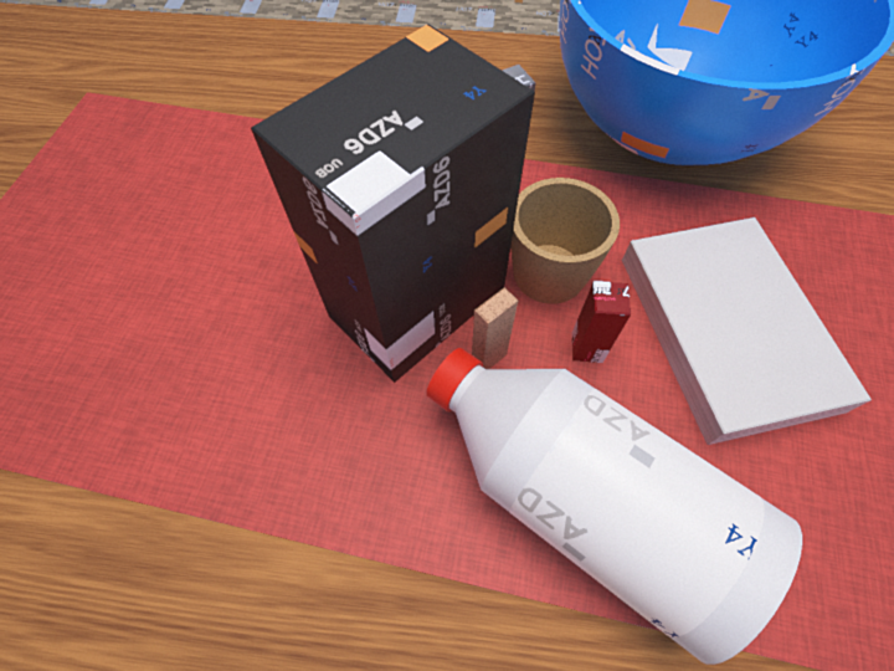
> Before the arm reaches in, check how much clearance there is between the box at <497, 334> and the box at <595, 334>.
Approximately 0.038m
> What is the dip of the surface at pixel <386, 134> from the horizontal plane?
Approximately 0 degrees
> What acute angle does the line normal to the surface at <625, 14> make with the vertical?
Approximately 58 degrees
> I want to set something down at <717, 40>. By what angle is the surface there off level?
Approximately 49 degrees
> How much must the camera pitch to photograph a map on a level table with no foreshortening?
Approximately 28 degrees
